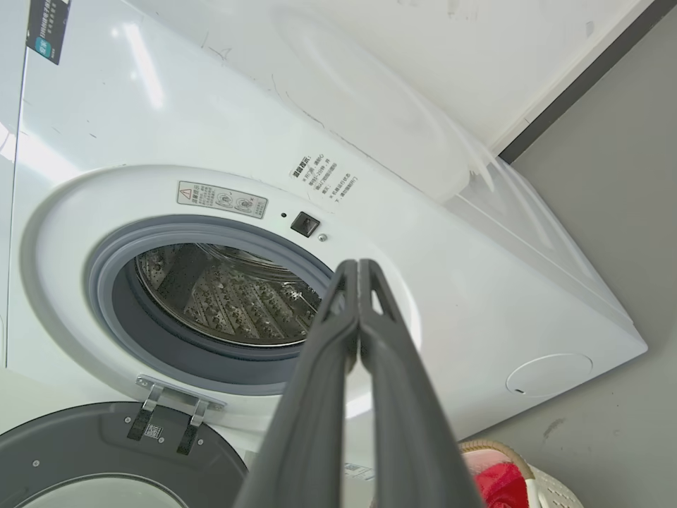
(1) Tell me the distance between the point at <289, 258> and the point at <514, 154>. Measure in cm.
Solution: 76.7 cm.
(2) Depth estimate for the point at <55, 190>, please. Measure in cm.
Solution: 32.0 cm.
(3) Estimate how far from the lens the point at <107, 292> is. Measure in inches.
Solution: 16.9 in.
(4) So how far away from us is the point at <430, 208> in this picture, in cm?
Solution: 30.2 cm.
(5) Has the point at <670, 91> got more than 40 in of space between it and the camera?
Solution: No.
